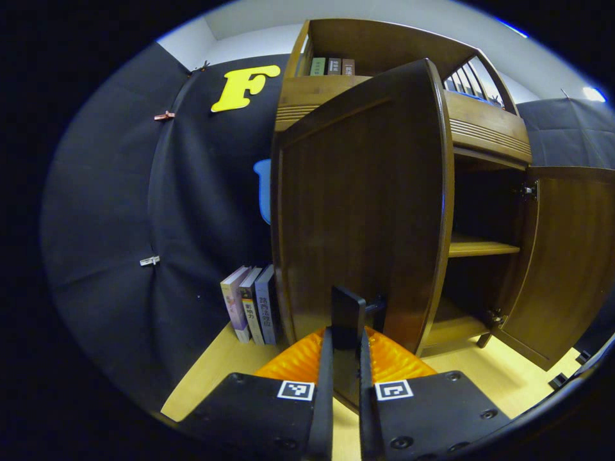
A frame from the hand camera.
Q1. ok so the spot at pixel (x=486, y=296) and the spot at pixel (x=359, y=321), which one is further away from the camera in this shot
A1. The spot at pixel (x=486, y=296)

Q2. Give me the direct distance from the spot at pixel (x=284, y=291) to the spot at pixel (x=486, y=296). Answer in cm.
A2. Around 56.9 cm

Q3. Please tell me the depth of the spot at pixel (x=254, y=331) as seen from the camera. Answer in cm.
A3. Around 55.2 cm

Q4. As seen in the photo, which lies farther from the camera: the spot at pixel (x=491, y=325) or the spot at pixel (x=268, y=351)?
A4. The spot at pixel (x=268, y=351)

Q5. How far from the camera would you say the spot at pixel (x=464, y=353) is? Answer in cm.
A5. Around 36.6 cm

